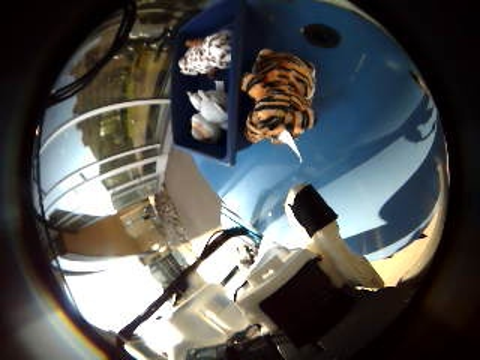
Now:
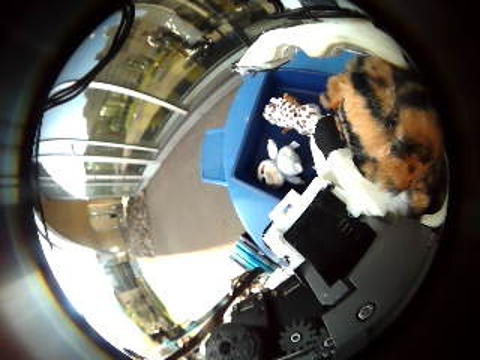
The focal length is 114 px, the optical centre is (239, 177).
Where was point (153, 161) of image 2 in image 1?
[160, 155]
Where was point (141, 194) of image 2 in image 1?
[162, 188]
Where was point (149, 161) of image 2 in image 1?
[157, 156]
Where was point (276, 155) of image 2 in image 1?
[199, 106]
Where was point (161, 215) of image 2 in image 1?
[183, 201]
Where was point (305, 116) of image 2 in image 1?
[207, 47]
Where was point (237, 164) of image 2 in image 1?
[174, 131]
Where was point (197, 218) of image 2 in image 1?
[211, 195]
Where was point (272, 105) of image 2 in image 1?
[183, 58]
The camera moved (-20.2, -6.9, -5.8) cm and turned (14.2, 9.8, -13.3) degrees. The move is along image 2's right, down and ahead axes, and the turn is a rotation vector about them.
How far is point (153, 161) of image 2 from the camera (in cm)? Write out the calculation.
Match in image 1: (160, 155)
Lens distortion: too large to triangulate
Estimated depth ≈ 216.7 cm
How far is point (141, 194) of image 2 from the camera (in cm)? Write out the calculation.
Match in image 1: (162, 188)
Lens distortion: too large to triangulate
Estimated depth ≈ 332.7 cm
